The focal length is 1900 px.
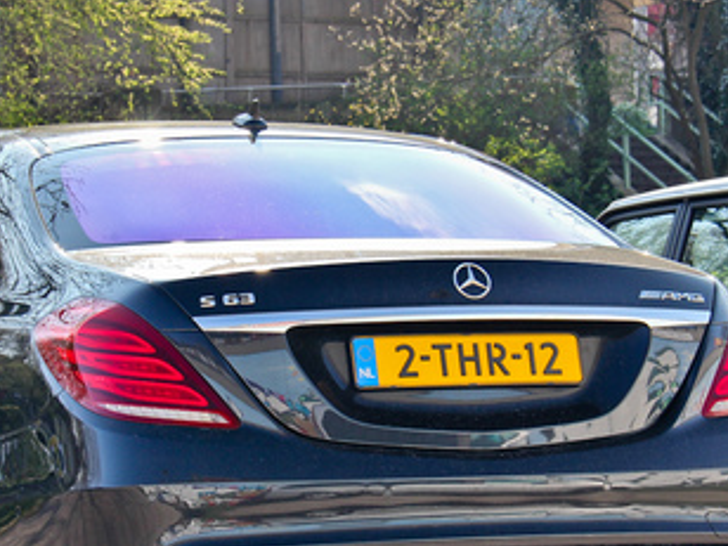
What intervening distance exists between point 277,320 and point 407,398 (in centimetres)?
35

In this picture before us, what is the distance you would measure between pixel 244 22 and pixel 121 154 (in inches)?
1048

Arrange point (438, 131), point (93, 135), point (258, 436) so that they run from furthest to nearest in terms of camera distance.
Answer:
point (438, 131) → point (93, 135) → point (258, 436)

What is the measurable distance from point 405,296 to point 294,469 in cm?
49

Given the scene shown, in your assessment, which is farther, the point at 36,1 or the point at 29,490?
the point at 36,1

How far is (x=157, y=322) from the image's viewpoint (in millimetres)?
4207

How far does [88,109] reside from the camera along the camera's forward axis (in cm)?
2355

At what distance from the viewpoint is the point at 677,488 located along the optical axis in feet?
14.7

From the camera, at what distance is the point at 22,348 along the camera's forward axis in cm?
443

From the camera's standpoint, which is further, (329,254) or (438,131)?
(438,131)

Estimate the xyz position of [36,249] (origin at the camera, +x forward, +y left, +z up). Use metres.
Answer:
(4.70, 0.82, 0.06)

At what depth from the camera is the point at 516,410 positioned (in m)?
4.38

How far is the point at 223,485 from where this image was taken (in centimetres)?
412

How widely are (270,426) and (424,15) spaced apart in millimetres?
23533

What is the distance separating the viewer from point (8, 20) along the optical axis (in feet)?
58.9

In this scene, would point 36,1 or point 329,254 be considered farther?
point 36,1

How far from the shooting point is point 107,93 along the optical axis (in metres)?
23.9

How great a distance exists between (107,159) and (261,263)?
36.9 inches

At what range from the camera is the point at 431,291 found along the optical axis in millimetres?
4376

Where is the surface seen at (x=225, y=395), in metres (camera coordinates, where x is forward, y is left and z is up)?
(4.18, 0.30, -0.27)

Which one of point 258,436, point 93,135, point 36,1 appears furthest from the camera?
point 36,1

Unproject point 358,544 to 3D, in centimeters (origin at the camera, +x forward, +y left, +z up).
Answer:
(417, 1, -60)

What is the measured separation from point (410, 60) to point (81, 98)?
579cm
